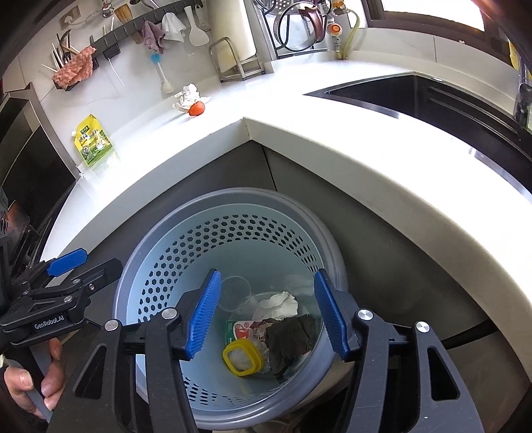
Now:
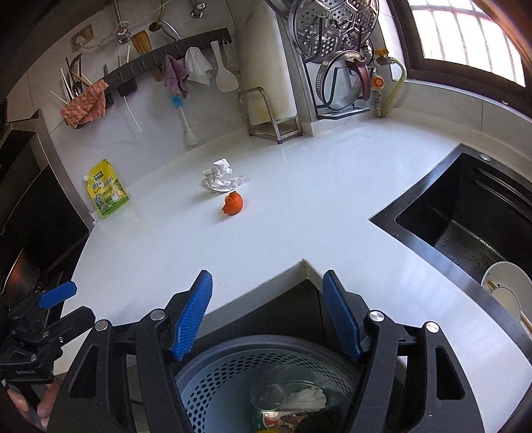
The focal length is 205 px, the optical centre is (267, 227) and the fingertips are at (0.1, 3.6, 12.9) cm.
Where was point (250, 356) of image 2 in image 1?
[215, 220]
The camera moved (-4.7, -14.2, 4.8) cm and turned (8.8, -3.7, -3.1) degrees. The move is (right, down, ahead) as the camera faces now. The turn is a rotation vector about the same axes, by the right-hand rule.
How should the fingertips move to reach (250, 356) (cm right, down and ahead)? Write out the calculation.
In image 1: (215, 220)
Lens distortion: too large to triangulate
Estimated depth ≈ 24.0 cm
Right of the camera ≈ -2.4 cm
Down from the camera ≈ 17.6 cm
From the fingertips = (right, down, depth) - fingertips = (-2.4, 17.6, 24.0) - (0.1, 3.6, 12.9) = (-2.5, 14.0, 11.1) cm
If I closed now, would that point be between the fingertips? no
